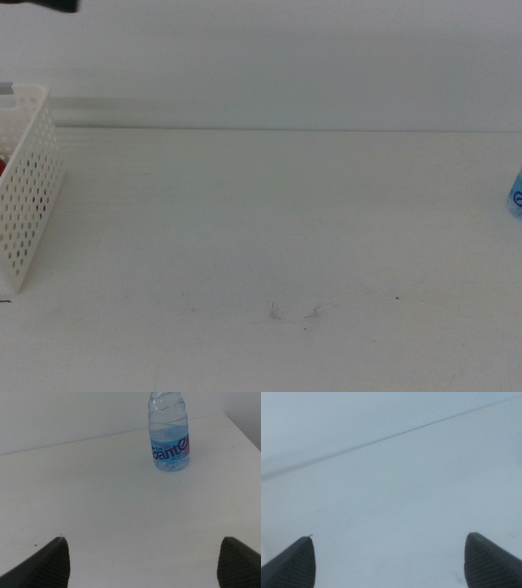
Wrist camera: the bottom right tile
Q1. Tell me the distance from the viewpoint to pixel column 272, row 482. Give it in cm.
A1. Approx. 54.8 cm

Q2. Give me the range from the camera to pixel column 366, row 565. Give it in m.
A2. Approx. 0.474 m

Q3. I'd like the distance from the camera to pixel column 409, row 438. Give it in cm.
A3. Approx. 63.5 cm

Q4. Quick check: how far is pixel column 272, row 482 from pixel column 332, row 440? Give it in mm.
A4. Approx. 167 mm

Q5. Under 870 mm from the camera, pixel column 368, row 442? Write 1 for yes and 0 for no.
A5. 1

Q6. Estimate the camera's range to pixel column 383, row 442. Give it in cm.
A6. Approx. 62.5 cm

